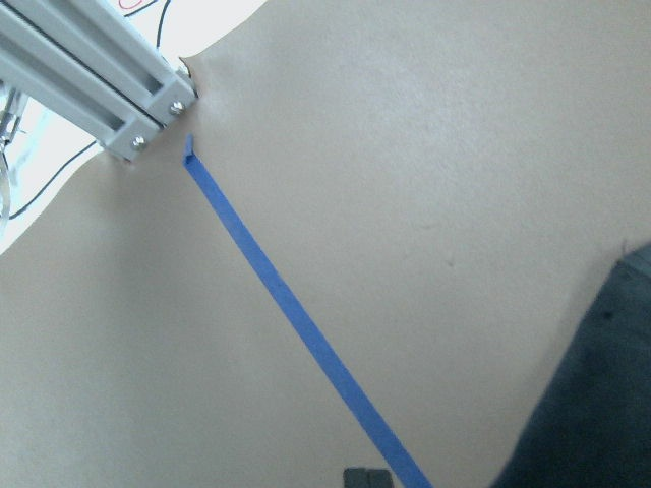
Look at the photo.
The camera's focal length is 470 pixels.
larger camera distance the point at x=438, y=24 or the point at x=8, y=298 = point at x=8, y=298
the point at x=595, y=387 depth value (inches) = 7
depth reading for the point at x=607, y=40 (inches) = 9
